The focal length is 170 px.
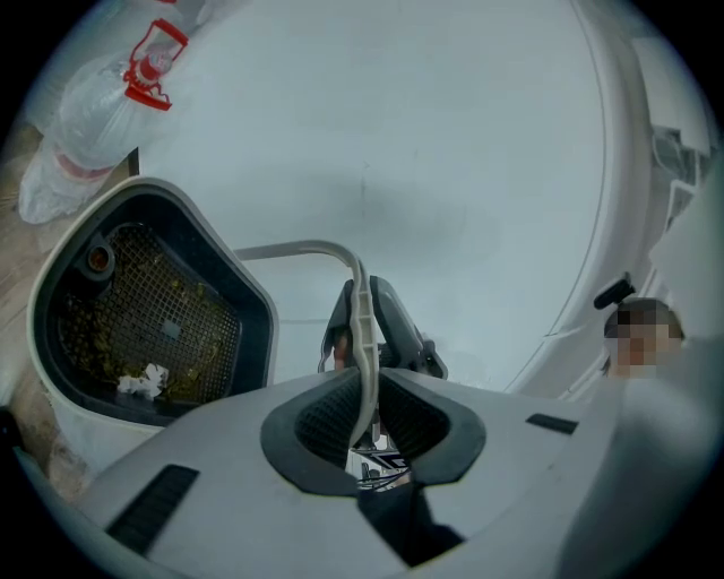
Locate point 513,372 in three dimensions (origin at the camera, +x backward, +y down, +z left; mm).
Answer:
(-877, 573, -1018)

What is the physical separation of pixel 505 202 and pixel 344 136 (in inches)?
19.45

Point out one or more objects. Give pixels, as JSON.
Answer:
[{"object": "container", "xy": [148, 318]}, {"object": "handle", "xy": [360, 329]}]

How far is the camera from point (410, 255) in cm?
47.2

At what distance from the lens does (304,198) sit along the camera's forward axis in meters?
0.387

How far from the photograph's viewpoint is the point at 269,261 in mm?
460

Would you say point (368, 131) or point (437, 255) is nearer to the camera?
point (368, 131)

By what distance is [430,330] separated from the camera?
0.612 m

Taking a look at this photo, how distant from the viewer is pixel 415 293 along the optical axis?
0.532 m

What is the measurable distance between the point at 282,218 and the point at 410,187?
1.115 ft

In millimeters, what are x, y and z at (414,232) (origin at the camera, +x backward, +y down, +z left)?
(-442, -154, -138)

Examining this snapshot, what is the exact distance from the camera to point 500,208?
1.350 feet

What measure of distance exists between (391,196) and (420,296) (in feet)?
1.040

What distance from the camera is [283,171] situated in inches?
13.79

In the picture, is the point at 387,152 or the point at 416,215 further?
the point at 416,215

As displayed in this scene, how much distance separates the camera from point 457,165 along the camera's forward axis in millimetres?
359

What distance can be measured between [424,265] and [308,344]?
493mm

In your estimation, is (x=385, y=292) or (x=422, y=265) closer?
(x=385, y=292)
